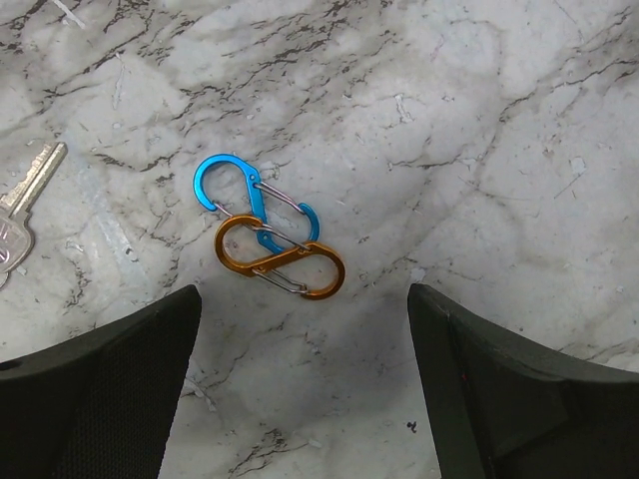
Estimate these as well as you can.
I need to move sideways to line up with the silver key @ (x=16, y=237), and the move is 11 cm to the left.
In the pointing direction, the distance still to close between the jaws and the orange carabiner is 1 cm.
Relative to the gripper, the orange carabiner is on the left.
